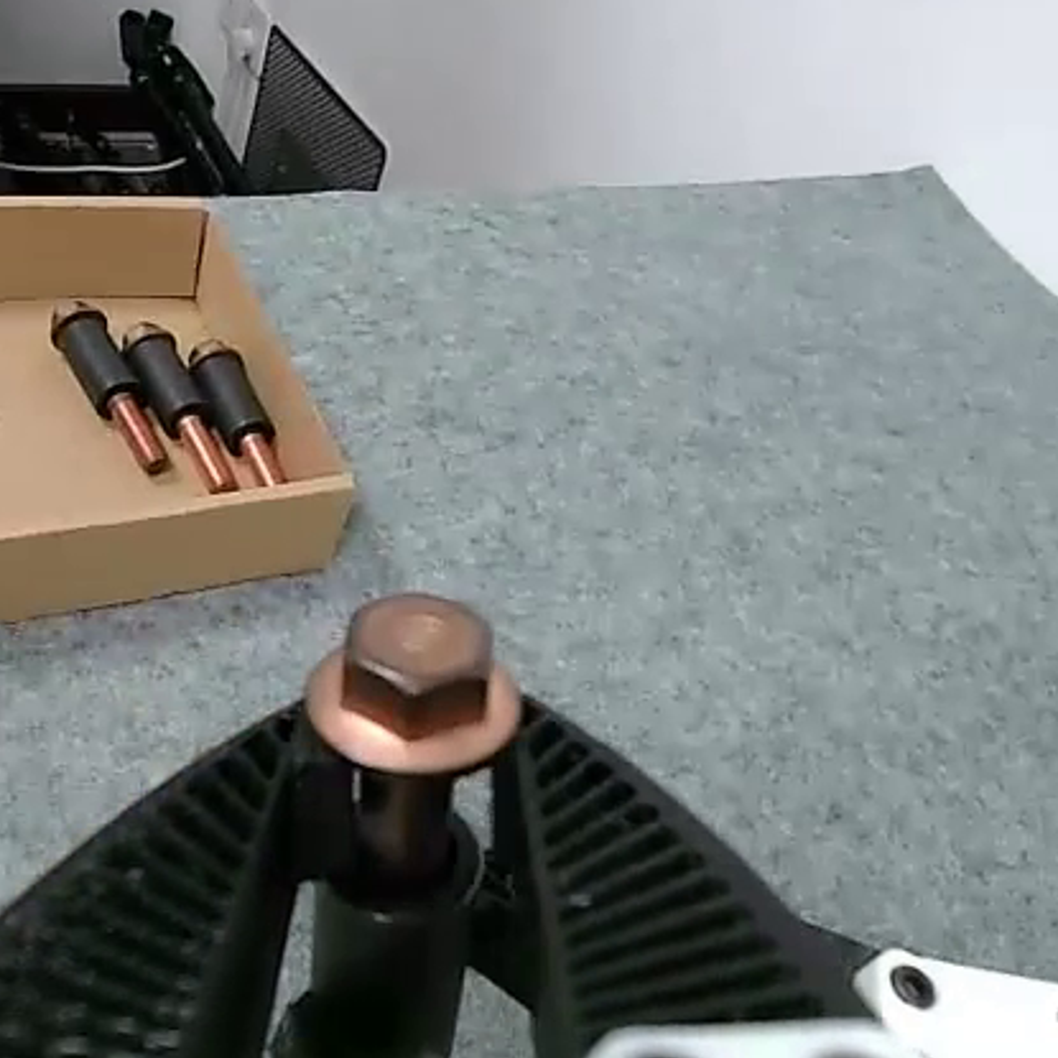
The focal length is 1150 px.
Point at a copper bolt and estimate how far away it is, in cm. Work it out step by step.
Location: (131, 421)
Endpoints: (116, 396), (160, 470)
Size in pixels = √((160 − 116)² + (470 − 396)²) = 86 px
Real size ≈ 3.0 cm
Depth = focal length × real size / size in pixels = 1150 × 3.0 / 86 = 40.1 cm
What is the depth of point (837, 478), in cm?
47.3
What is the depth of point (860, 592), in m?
0.429
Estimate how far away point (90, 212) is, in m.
0.412
